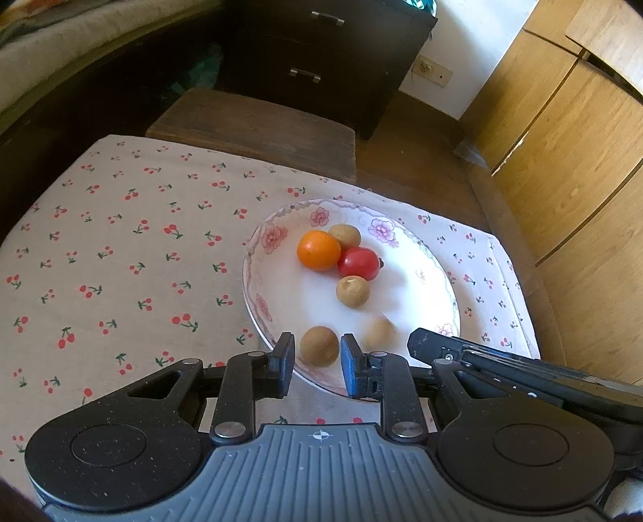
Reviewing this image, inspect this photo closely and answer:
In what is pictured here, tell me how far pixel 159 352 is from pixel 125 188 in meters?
0.17

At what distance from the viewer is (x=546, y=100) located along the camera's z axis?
66.1 cm

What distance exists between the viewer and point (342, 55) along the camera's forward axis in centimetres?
69.3

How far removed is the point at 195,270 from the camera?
0.23 m

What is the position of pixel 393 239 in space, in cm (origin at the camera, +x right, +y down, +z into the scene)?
(7.1, -3.2, 28.8)

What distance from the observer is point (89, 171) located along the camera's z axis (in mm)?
237

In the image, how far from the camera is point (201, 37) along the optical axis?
1.688 ft

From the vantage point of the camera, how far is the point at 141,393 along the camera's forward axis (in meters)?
0.07

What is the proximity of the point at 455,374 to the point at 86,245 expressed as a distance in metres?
0.27

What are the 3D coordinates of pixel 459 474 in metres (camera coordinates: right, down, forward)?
(0.027, 0.039, 0.044)

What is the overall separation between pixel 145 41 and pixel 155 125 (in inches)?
8.14

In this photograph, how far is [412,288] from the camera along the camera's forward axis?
0.27 m

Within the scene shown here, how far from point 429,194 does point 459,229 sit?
59.0 cm

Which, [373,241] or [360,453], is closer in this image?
[360,453]

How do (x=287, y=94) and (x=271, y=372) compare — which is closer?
(x=271, y=372)

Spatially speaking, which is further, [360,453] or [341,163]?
[341,163]

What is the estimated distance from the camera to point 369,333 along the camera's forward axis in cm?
22.8
